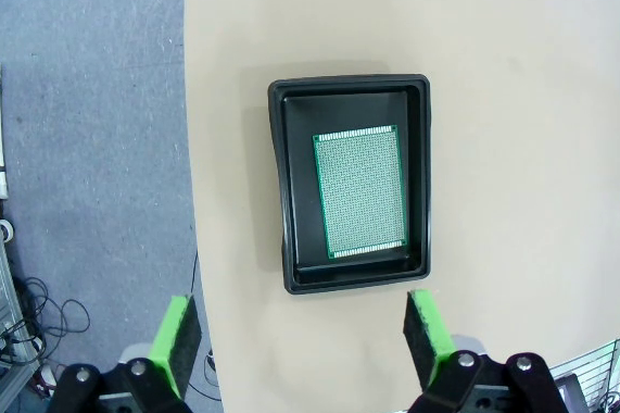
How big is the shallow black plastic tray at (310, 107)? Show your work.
Actual span: about 18.9 cm
Opposite edges: (347, 76), (363, 286)
Span in the image = sqrt((363 - 347)^2 + (286 - 76)^2) = 211 px
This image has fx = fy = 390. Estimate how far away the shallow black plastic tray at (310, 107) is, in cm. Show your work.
Distance = focal length * actual span / span in the image = 390 * 18.9 / 211 = 34.9 cm
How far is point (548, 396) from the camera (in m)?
0.074
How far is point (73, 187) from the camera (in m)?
1.174
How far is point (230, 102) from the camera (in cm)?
33.8
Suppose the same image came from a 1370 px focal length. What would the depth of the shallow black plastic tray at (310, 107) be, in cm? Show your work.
Distance = focal length * actual span / span in the image = 1370 * 18.9 / 211 = 122.7 cm
